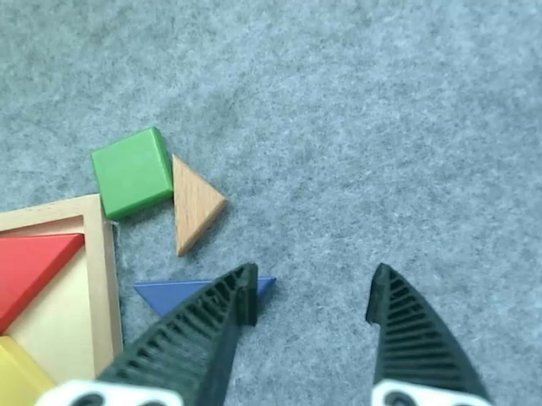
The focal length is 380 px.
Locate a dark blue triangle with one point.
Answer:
[169, 294]

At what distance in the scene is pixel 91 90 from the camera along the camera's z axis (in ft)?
0.68

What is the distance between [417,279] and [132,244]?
0.13m

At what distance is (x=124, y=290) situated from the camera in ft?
0.61

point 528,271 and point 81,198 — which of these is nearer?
point 528,271

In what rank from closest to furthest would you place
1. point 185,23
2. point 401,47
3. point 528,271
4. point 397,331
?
point 397,331
point 528,271
point 401,47
point 185,23

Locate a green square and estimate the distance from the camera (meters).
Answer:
(131, 171), 0.184 meters

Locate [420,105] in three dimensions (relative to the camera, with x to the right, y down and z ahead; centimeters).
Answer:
(6.3, -4.5, 17.4)

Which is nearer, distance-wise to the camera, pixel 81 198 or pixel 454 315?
pixel 454 315

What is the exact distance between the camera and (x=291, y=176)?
17.9 centimetres

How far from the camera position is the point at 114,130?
0.20 m

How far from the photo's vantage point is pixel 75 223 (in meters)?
0.19

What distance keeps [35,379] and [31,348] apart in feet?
0.05

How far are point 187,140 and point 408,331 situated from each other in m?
0.14

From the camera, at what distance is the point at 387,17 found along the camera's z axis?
183 mm

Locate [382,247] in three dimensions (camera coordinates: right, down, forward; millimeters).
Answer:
(44, 19, 169)

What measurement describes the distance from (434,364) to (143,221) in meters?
0.15

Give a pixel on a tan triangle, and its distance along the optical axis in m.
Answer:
(195,203), 0.176 m

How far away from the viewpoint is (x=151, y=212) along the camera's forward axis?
0.19 metres

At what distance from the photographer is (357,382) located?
16.2 cm
